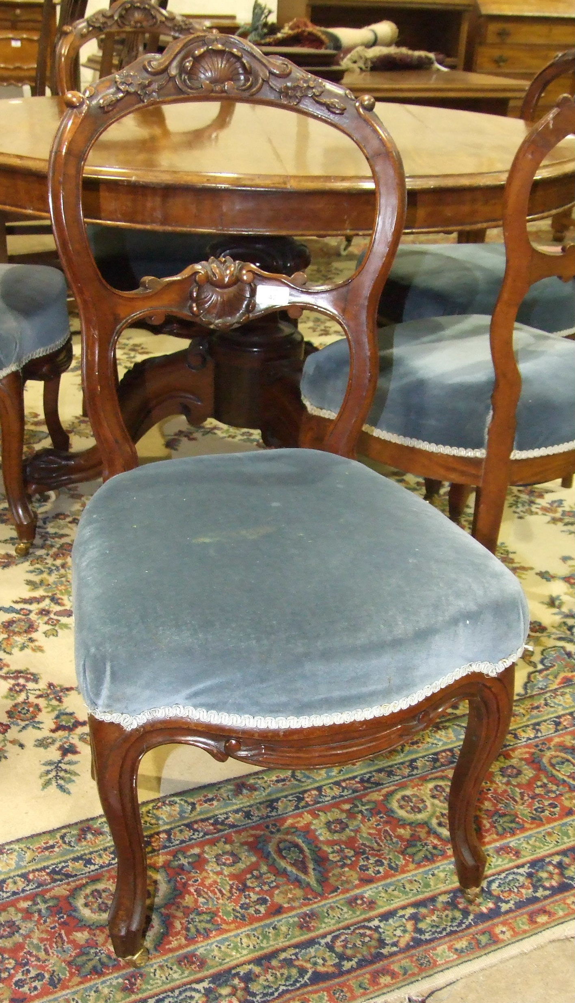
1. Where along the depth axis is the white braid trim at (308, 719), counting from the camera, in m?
1.329m.
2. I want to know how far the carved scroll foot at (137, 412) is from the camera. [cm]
241.3cm.
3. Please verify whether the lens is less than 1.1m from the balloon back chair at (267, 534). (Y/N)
N.
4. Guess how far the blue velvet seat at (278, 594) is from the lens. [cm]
134.5cm.
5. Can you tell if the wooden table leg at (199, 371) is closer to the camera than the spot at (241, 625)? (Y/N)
N.
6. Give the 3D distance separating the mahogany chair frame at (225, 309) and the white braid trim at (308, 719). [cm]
49.8cm.
